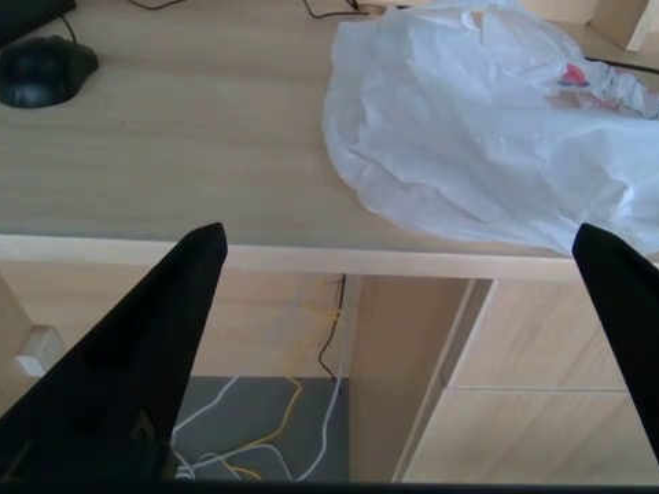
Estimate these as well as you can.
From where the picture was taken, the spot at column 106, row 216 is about 0.290 meters away.
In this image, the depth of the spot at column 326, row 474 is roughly 1.083 meters.
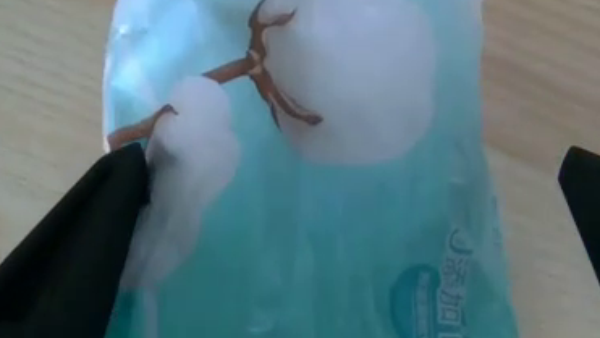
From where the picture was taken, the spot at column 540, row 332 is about 0.160 meters away.
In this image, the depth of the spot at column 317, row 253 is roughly 0.095 meters.
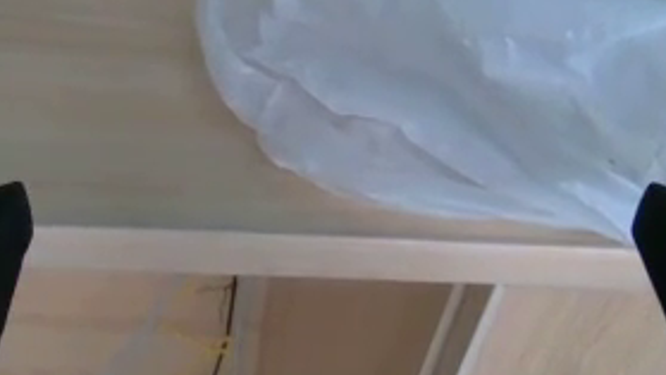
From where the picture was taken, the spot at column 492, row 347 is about 0.330 meters away.
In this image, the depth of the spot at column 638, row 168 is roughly 0.252 meters.
